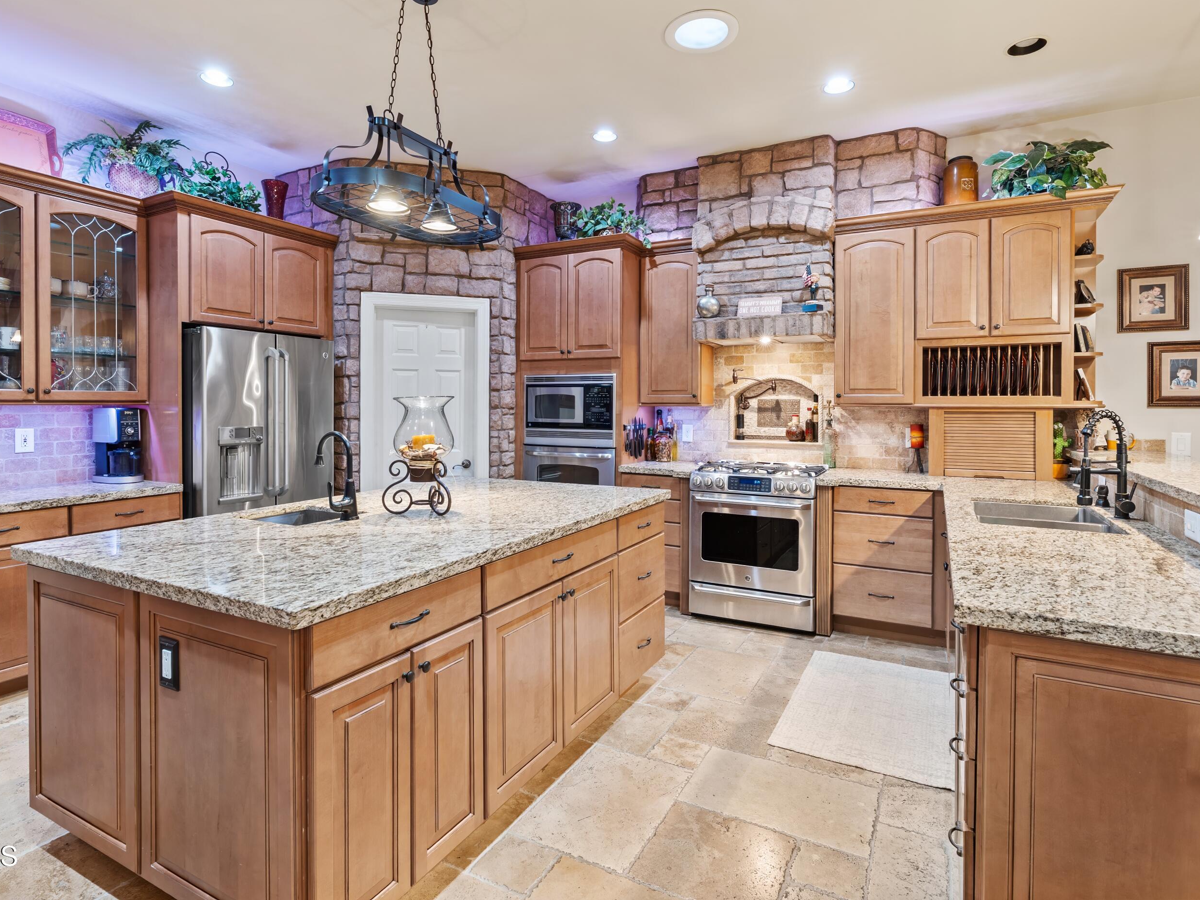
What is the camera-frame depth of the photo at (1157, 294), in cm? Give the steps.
Opposite edges: (1117, 298), (1188, 298)
True size across the line of sight ≈ 38.4 cm
Size in pixels = 1188 - 1117 = 71 px
Focal length ≈ 680 px
Distance = focal length × true size / size in pixels = 680 × 38.4 / 71 = 367.8 cm
